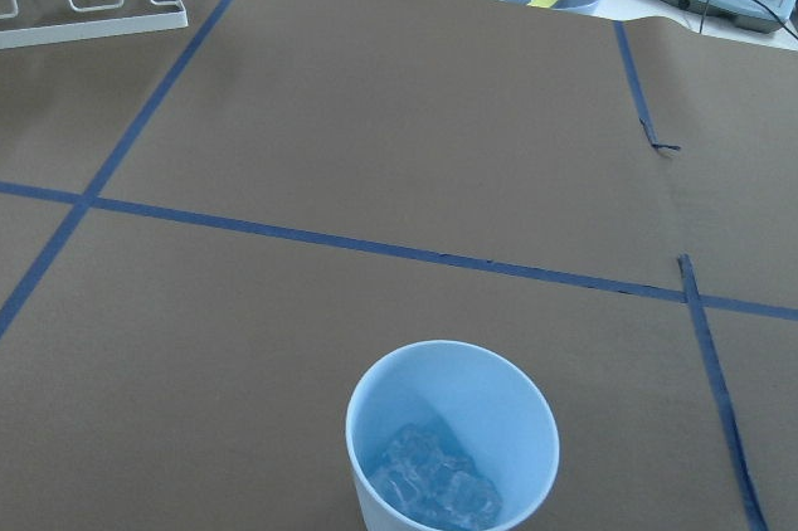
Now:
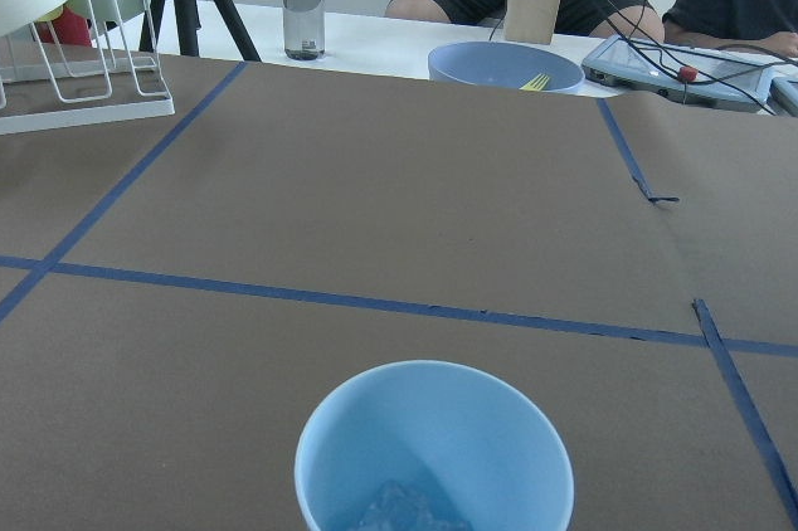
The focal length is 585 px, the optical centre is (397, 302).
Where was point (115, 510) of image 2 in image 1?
[180, 435]
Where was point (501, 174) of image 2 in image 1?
[514, 111]
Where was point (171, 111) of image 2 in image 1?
[185, 23]
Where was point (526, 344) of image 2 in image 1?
[526, 295]
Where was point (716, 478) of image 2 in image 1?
[676, 423]
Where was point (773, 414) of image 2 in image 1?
[732, 368]
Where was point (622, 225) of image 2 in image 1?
[624, 174]
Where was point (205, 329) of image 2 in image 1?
[240, 271]
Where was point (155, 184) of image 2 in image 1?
[178, 112]
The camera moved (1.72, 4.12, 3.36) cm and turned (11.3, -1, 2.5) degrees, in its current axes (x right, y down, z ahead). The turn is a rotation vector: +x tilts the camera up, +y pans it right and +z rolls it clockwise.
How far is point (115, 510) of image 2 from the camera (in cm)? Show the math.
Match in image 1: (180, 435)
Lens distortion: small
With the camera's turn undone = (180, 435) rotated by (-11.3, 1, -2.5) degrees = (186, 572)
Parallax in x = 186 - 115 = 71 px
Pixels from centre = 186 - 397 = -211 px
Depth = (focal length × move right - pixels from centre × move ahead) / parallax = (585 × 1.72 - (-211) × 3.36) / 71 = (1006.2 - (-708.96)) / 71 = 1715.16 / 71 = 24.2 cm
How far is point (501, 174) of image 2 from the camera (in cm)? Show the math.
Match in image 1: (514, 111)
Lens distortion: small
With the camera's turn undone = (514, 111) rotated by (-11.3, 1, -2.5) degrees = (514, 227)
Parallax in y = 227 - 174 = 53 px
Pixels from centre = 227 - 302 = -75 px
Depth = (focal length × move down - pixels from centre × move ahead) / parallax = (585 × 4.12 - (-75) × 3.36) / 53 = (2410.2 - (-252)) / 53 = 2662.2 / 53 = 50.2 cm
